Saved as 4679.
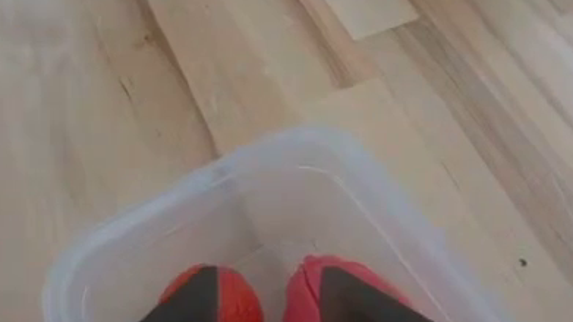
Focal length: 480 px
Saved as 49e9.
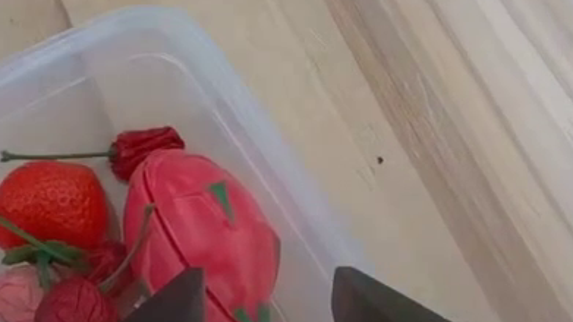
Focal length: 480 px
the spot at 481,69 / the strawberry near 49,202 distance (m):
0.200
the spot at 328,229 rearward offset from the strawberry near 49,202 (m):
0.050
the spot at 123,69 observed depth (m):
0.207
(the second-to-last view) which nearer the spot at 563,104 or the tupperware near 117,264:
tupperware near 117,264
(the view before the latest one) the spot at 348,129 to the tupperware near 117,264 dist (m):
0.131
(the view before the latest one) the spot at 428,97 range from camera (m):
0.253
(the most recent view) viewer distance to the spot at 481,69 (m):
0.239
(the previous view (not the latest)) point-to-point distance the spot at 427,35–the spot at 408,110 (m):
0.052
